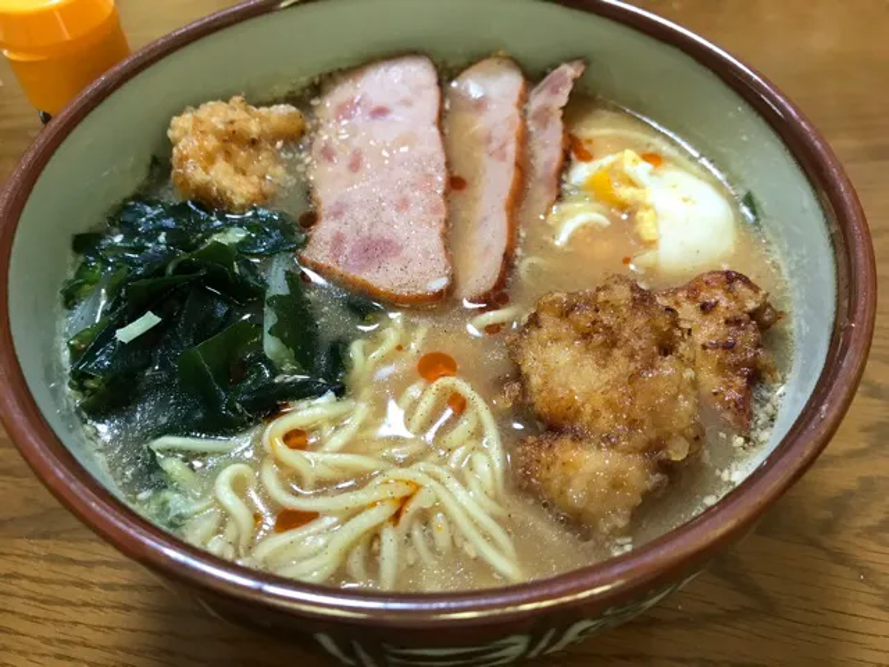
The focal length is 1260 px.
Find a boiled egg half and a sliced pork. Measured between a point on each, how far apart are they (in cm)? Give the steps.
Boiled egg half: at (653, 210), depth ≈ 32.7 cm
Sliced pork: at (381, 184), depth ≈ 33.9 cm
Offset across the image ≈ 7.2 cm
Depth offset = 33.9 - 32.7 = 1.2 cm
Distance = sqrt(offset across the image^2 + depth offset^2) = sqrt(7.2^2 + 1.2^2) = 7.3 cm
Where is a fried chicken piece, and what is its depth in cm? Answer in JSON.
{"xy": [611, 370], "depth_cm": 27.5}
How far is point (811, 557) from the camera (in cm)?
28.6
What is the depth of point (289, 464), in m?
0.283
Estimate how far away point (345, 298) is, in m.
0.317
